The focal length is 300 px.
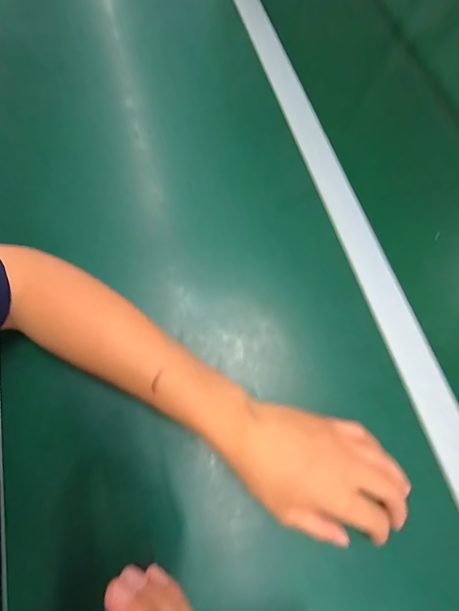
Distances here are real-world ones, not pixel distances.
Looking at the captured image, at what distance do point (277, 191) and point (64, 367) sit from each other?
48.1 cm

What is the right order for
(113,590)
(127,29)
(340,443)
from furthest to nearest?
1. (127,29)
2. (340,443)
3. (113,590)

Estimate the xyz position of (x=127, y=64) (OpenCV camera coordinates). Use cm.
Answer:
(-24.9, -58.7, 65.5)

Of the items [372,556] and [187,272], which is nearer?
[372,556]

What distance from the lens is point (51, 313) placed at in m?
0.239

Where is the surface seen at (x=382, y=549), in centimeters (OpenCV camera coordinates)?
(14.4, 23.4, 33.3)

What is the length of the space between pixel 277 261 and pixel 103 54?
23.31 inches

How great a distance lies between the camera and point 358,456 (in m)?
0.269

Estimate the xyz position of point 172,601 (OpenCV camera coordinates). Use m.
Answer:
(-0.034, 0.164, 0.179)

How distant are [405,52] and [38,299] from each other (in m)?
0.944

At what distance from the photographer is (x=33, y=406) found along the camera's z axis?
0.902ft

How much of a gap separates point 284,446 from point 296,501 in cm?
3.9

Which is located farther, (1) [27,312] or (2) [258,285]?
(2) [258,285]

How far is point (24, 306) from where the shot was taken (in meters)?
0.232

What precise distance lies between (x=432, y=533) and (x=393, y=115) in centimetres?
87.4

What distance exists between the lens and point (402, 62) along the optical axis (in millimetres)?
720

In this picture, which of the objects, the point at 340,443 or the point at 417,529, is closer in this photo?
the point at 340,443

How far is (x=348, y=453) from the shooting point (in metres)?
0.266

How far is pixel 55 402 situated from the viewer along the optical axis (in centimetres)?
28.2

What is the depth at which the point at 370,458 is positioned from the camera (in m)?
0.274

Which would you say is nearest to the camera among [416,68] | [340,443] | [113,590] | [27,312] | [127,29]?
[113,590]

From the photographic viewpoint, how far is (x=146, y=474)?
29.2 cm

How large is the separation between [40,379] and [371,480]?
302 mm
